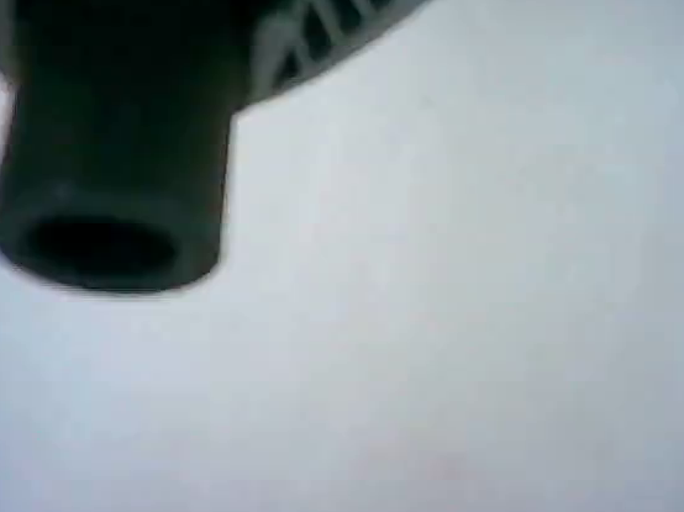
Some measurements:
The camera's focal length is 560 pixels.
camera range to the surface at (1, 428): 0.273 meters.
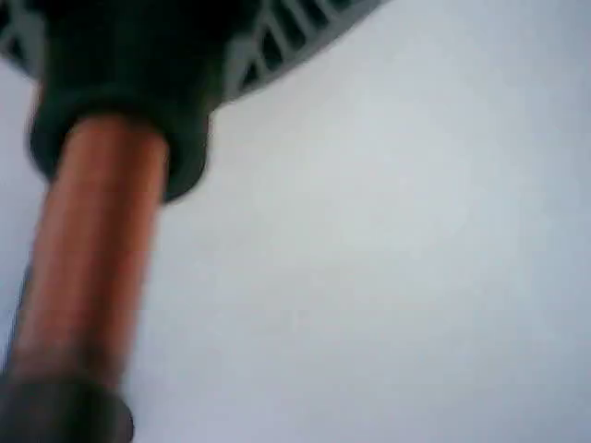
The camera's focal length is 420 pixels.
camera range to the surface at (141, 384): 0.173 meters.
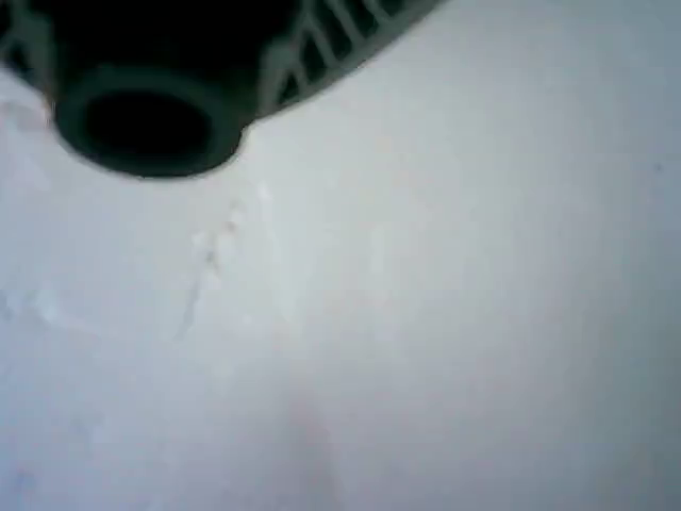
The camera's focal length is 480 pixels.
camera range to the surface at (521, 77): 0.193 meters.
